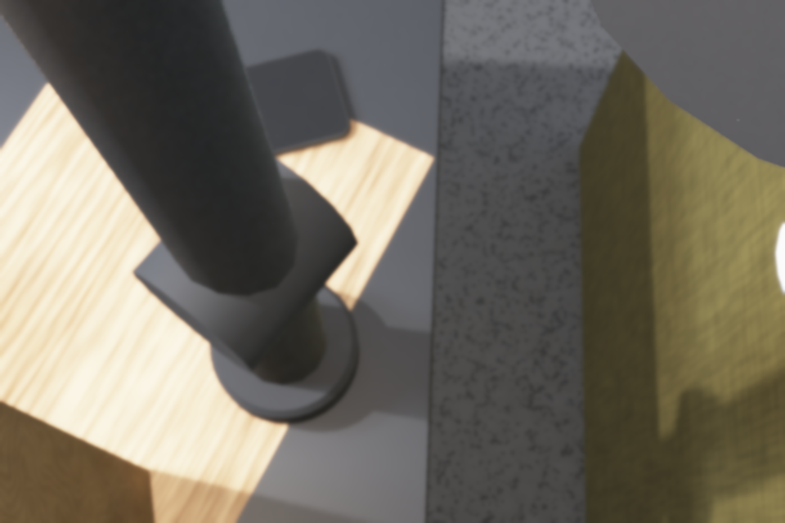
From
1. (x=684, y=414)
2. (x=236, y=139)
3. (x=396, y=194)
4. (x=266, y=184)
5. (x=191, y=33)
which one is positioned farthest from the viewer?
(x=684, y=414)

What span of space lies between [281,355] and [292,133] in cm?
21.0

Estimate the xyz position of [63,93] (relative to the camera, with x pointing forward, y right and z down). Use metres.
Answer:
(0.264, -0.089, -0.046)

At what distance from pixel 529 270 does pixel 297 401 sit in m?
0.817

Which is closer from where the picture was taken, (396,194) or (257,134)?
(257,134)

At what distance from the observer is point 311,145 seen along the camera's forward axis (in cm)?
68.5

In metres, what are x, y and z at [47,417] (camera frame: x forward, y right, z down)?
(0.631, -0.223, 0.101)

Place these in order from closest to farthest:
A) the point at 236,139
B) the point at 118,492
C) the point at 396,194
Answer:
the point at 236,139, the point at 118,492, the point at 396,194

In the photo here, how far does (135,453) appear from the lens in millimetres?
623

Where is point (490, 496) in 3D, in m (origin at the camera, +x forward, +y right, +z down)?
(1.276, 0.128, 0.308)

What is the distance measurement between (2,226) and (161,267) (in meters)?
0.303

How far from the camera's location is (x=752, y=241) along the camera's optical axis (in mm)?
707

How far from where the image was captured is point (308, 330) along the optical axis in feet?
1.718

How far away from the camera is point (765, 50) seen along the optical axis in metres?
0.130

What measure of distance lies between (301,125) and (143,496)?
272 millimetres

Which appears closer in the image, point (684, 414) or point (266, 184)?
point (266, 184)

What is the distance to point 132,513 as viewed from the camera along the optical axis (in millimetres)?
555

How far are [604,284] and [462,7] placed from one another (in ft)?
1.764

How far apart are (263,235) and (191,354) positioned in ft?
0.946

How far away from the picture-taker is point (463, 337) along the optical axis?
1.343 meters

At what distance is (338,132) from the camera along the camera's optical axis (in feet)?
2.250

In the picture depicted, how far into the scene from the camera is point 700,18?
0.436 ft
